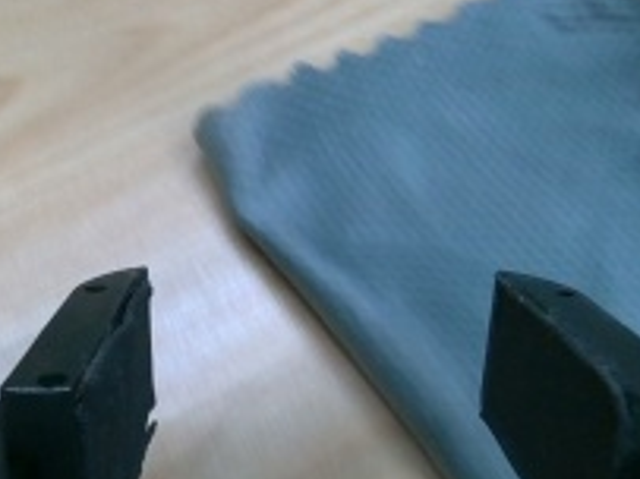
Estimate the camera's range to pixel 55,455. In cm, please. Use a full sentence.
From the viewpoint of this photo, pixel 55,455 is 6.7 cm away.
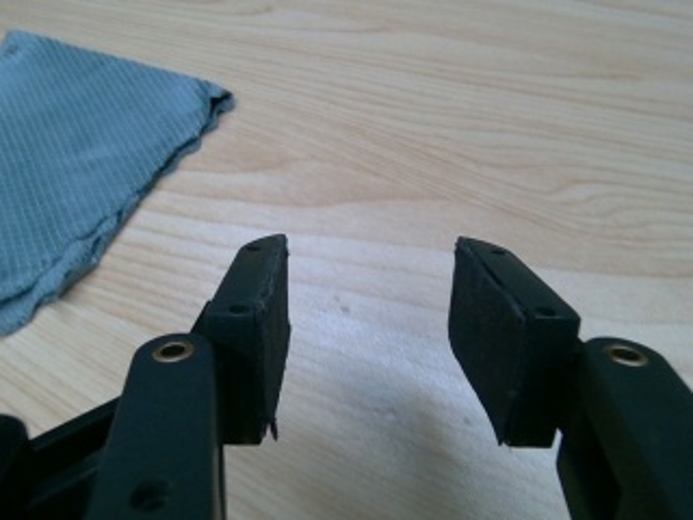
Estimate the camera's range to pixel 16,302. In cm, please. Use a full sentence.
From the viewpoint of this photo, pixel 16,302 is 14.9 cm away.
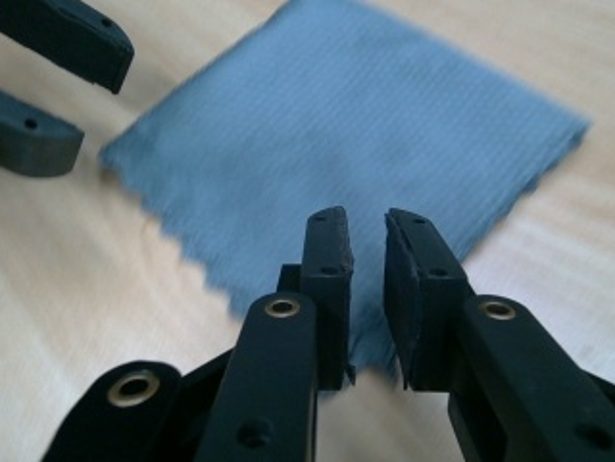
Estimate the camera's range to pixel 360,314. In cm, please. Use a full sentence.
From the viewpoint of this photo, pixel 360,314 is 10.6 cm away.
